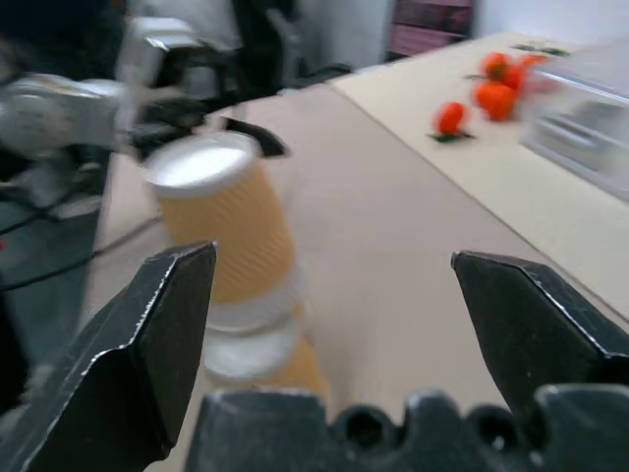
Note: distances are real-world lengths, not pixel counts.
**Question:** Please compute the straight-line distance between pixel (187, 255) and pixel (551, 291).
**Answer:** approx. 71 millimeters

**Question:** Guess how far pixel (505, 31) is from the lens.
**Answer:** approx. 781 millimeters

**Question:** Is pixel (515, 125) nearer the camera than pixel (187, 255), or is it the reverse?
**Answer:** pixel (187, 255)

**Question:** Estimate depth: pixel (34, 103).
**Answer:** approx. 321 millimeters

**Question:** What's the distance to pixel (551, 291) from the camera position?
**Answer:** approx. 69 millimeters

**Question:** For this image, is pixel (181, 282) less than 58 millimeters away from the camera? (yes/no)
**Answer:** no

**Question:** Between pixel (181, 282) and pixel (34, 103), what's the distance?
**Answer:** approx. 344 millimeters

